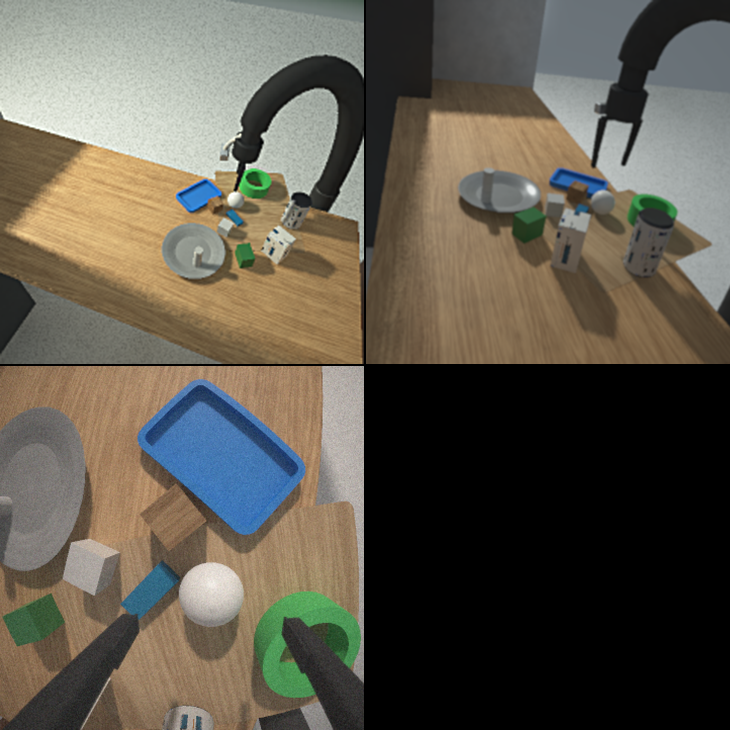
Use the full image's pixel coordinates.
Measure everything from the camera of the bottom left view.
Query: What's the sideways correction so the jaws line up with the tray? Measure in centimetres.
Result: 1 cm to the right
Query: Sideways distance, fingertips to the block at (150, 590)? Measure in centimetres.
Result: 6 cm to the left
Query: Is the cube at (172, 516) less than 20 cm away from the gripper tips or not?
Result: yes
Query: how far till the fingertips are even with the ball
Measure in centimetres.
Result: around 6 cm
